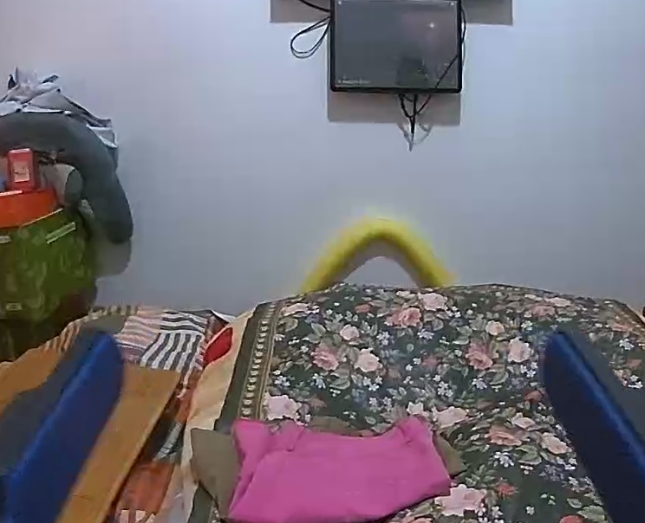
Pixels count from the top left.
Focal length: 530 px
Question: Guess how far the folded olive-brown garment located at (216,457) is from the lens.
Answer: ~0.63 m.

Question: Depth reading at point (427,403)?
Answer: ~0.82 m.

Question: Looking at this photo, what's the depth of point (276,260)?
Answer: ~1.81 m.

